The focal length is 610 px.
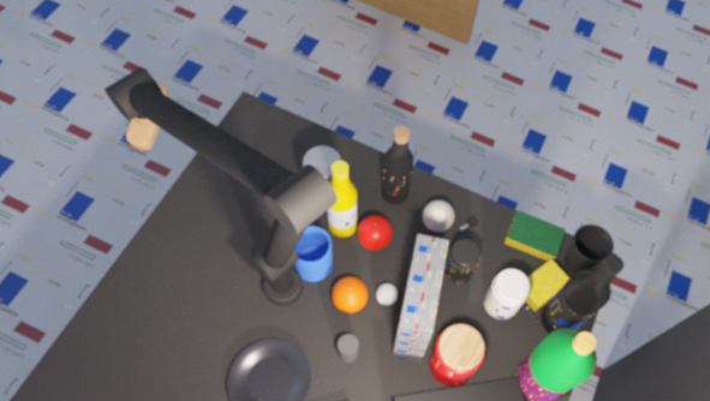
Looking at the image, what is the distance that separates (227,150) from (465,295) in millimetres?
642

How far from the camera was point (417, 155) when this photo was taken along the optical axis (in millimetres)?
2238

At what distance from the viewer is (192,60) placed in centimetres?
243.8

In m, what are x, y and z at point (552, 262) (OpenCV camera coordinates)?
(0.403, 0.127, 1.218)

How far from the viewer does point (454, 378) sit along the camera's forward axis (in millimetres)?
1073

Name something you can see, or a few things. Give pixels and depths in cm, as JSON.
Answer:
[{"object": "ball", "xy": [439, 216], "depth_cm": 124.2}, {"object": "bottle", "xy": [556, 366], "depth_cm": 91.3}, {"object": "jar", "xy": [461, 261], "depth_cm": 115.7}]

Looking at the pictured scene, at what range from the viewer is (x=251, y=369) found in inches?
45.62

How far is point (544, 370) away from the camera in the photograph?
0.940m

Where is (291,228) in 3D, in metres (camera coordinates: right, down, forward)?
(-0.072, 0.033, 0.710)

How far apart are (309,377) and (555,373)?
0.457 meters

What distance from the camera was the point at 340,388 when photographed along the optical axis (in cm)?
114.4

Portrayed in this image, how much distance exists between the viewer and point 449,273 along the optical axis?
1213 millimetres

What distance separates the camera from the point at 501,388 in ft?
3.475
